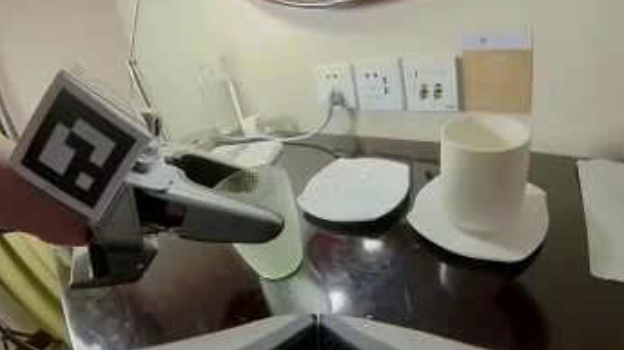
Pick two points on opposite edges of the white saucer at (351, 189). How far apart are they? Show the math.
True size ≈ 14.0 cm
Edge pixels: (303, 190), (407, 190)
Size in pixels = 407 - 303 = 104 px
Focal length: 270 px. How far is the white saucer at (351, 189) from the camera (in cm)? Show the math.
Distance from the camera = focal length × true size / size in pixels = 270 × 14.0 / 104 = 36.3 cm
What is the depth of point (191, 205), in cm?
17.0
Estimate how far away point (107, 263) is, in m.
0.170
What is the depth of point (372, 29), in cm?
42.5
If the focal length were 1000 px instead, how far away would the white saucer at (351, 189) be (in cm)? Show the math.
Distance from the camera = focal length × true size / size in pixels = 1000 × 14.0 / 104 = 134.6 cm
